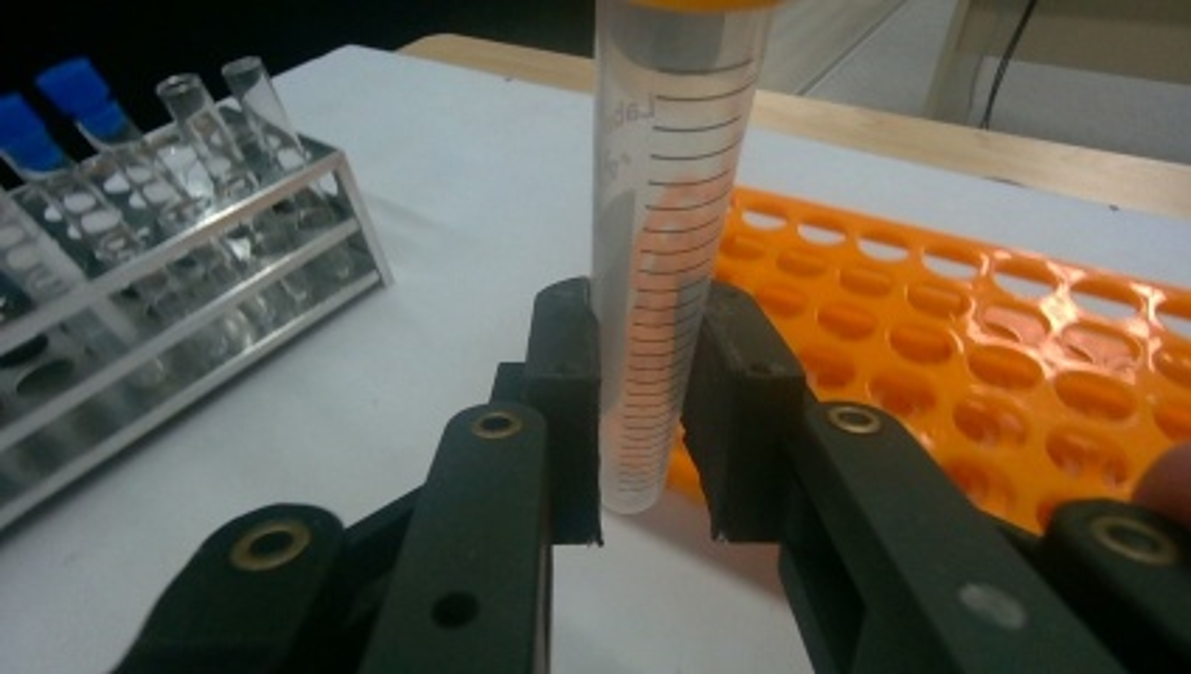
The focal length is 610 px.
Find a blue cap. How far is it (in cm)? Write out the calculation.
Position in the image: (71, 82)
Edges: (53, 102), (94, 72)
Size in the image = sqrt((94 - 53)**2 + (102 - 72)**2) = 51 px
True size ~ 1.6 cm
Distance = focal length * true size / size in the image = 610 * 1.6 / 51 = 19.1 cm
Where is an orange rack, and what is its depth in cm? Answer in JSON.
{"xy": [1018, 349], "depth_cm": 18.0}
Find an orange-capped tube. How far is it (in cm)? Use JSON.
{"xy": [681, 49], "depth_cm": 4.8}
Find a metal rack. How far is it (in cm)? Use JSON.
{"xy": [96, 388], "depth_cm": 21.9}
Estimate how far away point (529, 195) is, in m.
0.36
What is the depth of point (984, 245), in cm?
21.4
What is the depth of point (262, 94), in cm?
23.7
